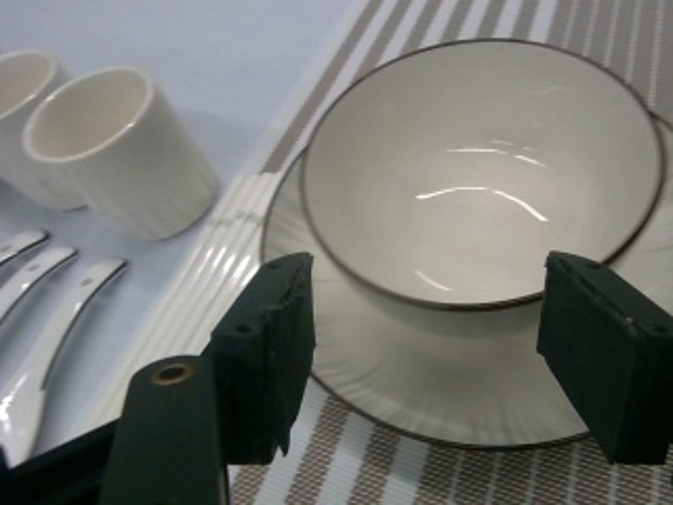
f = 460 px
the white cup located at (99, 120) width:
0.057 m
the white cup located at (99, 120) camera range:
0.235 m
